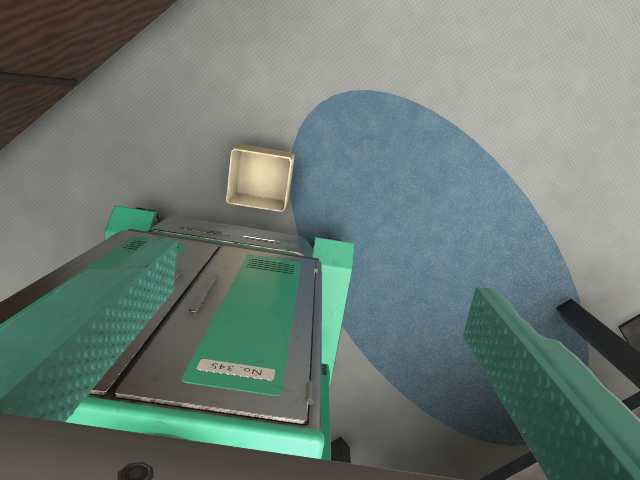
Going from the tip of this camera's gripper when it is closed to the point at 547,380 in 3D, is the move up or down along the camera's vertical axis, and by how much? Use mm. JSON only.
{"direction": "down", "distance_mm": 19}

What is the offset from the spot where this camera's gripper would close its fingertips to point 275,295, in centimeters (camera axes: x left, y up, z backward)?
(6.8, -6.2, -50.7)

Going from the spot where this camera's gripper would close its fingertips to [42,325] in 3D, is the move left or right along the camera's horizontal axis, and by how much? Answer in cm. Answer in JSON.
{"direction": "left", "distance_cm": 7.0}

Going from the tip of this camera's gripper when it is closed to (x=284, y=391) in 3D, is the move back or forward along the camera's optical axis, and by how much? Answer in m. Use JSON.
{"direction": "forward", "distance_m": 0.274}

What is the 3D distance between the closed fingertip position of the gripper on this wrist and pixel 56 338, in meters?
0.113

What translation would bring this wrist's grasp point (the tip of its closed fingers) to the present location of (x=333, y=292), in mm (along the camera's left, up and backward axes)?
(-28, -95, -851)

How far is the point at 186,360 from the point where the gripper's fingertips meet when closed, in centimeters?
34.9

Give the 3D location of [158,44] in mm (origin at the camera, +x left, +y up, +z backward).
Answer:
(358, 433, -1055)

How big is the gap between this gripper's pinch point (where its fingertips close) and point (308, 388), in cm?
31.0

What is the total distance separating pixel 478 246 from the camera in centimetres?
117.4

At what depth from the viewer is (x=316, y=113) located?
3.579 feet

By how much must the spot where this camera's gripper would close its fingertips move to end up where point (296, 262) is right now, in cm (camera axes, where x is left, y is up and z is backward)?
(4.5, -2.0, -67.4)

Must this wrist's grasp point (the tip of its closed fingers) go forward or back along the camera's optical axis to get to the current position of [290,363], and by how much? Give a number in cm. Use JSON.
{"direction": "forward", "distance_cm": 32.8}

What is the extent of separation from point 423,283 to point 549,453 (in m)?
1.091

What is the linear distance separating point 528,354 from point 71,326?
13.4cm

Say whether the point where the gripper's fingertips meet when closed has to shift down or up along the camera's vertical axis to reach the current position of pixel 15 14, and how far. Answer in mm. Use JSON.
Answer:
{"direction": "up", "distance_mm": 343}

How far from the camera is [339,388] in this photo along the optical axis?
1.290m

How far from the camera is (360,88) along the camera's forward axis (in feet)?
3.533

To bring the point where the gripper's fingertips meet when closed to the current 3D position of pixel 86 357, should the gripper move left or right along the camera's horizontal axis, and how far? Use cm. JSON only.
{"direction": "left", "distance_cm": 6.5}

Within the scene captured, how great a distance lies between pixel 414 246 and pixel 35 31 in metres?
0.875
